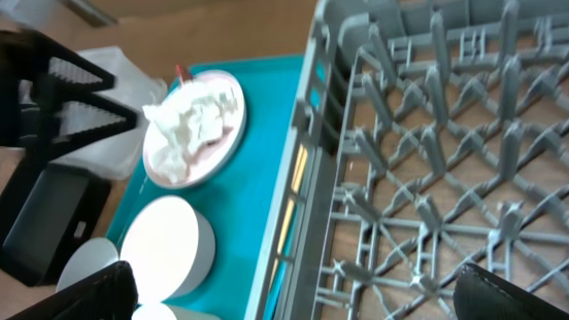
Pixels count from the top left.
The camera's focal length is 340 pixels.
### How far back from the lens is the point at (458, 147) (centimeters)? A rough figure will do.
29 cm

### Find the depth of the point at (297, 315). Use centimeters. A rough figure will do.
27 cm

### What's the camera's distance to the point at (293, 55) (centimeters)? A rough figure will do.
47 cm

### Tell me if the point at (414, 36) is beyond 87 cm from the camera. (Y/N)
N

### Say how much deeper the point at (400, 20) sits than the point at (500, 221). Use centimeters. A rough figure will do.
10 cm

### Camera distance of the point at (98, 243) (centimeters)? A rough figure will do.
44 cm

